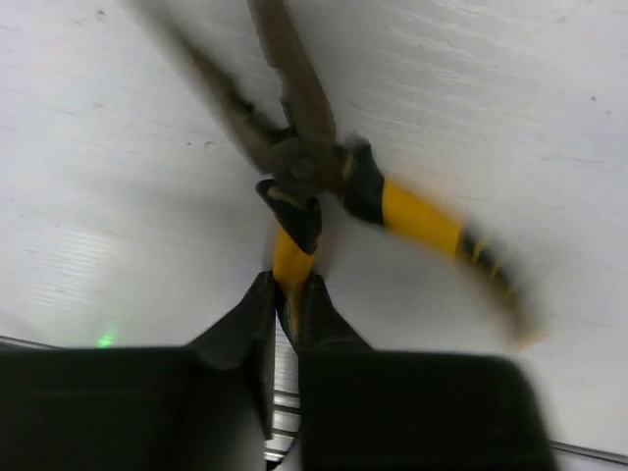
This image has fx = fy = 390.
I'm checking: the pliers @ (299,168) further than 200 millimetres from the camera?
No.
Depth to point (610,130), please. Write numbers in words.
One hundred five millimetres.
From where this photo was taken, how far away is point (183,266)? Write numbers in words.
One hundred fifty-two millimetres.
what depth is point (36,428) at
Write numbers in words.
Thirty-five millimetres.
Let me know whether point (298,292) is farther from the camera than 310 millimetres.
No.
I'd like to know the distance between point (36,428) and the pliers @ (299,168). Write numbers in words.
Eighty-eight millimetres.
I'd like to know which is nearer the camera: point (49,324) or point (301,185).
Point (301,185).
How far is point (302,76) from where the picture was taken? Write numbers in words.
One hundred millimetres.
